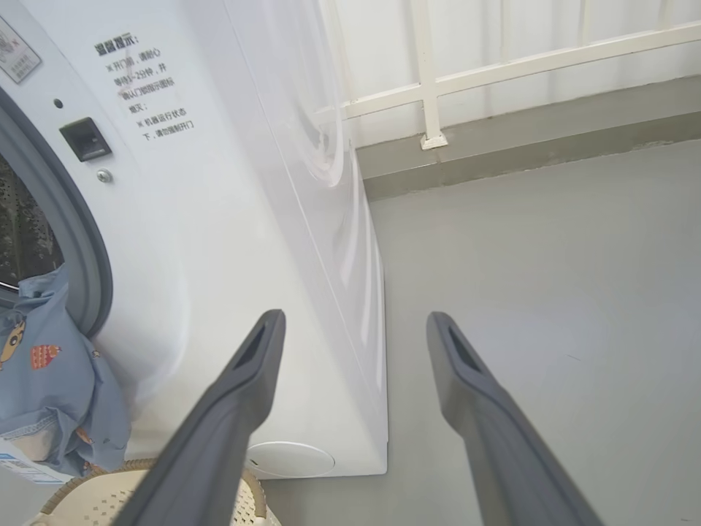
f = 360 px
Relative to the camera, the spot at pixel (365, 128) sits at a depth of 99.7 centimetres.
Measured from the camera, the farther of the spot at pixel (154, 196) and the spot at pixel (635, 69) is the spot at pixel (635, 69).
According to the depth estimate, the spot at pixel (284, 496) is 45.1 centimetres from the camera.
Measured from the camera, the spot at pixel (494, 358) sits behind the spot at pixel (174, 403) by 18.6 centimetres.
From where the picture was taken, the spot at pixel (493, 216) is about 78.5 centimetres away.
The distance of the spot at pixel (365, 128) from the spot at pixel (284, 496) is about 87.5 centimetres.
